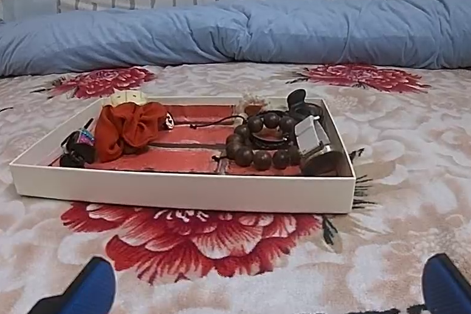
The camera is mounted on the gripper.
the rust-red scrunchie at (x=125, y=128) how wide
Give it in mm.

Approx. 58 mm.

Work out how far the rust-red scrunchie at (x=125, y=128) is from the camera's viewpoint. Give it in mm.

Approx. 394 mm.

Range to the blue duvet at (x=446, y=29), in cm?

Approx. 84.0 cm.

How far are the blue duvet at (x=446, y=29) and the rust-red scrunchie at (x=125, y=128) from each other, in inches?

Approx. 31.8 in.

